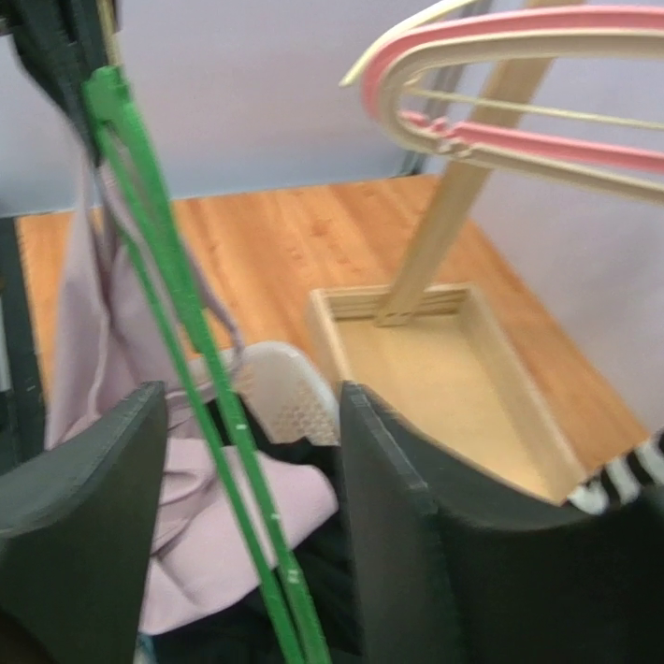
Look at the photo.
Input: How far away along the pointing direction is the black garment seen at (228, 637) from the gripper fingertips, in centimeters?
Output: 1.2 cm
Input: which way to nudge the arm for the black garment, left or right
Output: left
